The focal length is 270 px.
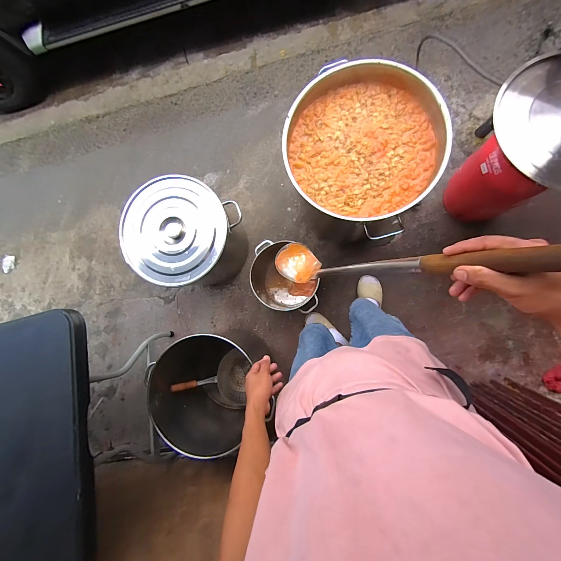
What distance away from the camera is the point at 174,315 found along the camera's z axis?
4.946 feet

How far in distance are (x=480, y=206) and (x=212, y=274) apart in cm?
130.9

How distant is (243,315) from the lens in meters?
1.469

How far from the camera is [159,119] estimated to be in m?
1.634

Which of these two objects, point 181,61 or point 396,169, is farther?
point 181,61

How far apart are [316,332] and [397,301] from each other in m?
0.687

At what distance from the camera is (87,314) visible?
60.82 inches

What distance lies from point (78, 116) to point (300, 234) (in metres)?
1.594

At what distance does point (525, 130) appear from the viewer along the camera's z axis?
84.9cm

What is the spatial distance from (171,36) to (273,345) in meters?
2.124

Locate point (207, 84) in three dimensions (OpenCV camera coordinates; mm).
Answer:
(-447, -1206, 1635)

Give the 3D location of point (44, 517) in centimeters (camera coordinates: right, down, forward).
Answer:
(-71.5, 71.6, 80.3)

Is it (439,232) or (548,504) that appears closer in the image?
(548,504)

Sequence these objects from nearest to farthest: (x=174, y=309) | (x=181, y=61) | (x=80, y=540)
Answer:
(x=80, y=540)
(x=174, y=309)
(x=181, y=61)

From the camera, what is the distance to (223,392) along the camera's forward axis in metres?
1.302

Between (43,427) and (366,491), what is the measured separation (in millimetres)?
1050

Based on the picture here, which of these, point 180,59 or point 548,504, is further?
point 180,59

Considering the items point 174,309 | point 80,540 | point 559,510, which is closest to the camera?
point 559,510

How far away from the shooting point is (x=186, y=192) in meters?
1.061

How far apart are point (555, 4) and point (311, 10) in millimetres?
1377

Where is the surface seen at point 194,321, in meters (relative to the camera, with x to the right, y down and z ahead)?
(-0.487, 0.231, 1.496)

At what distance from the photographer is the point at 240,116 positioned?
4.852 ft

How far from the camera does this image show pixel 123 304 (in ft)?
5.045
